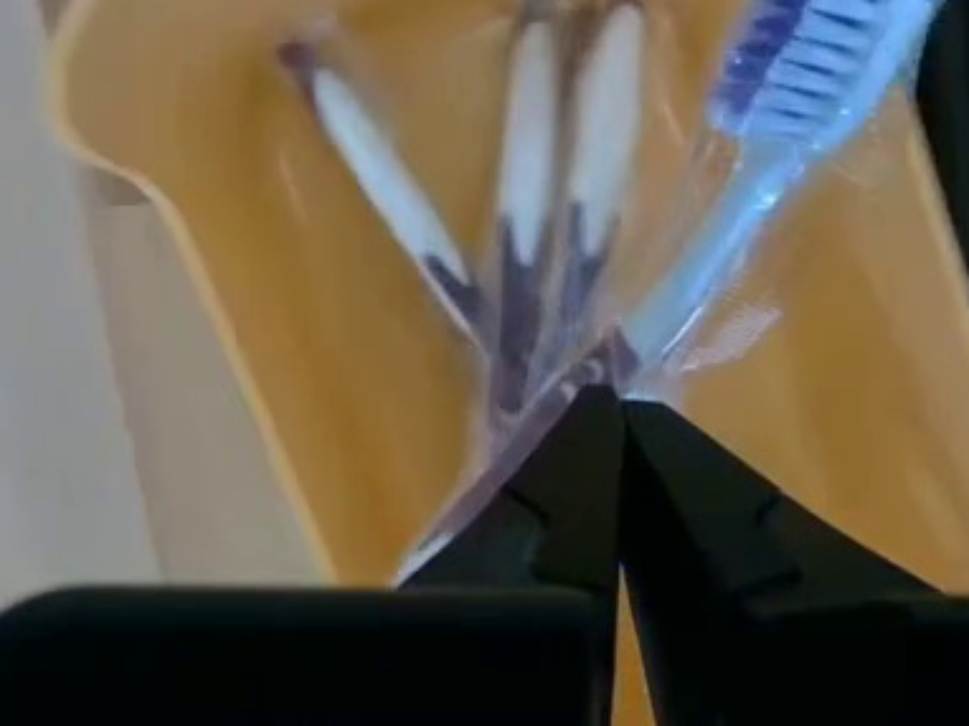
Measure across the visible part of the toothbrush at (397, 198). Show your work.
Actual size: about 7.8 cm
Edge pixels: (290, 42), (479, 318)
Size in pixels = sqrt((479 - 290)^2 + (318 - 42)^2) = 335 px
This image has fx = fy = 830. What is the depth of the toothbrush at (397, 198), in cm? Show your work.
Distance from the camera = focal length * actual size / size in pixels = 830 * 7.8 / 335 = 19.3 cm
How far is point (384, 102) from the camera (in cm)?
20.5
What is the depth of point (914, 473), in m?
0.187
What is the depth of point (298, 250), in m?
0.207
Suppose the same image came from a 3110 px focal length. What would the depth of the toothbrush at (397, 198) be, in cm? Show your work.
Distance from the camera = focal length * actual size / size in pixels = 3110 * 7.8 / 335 = 72.4 cm
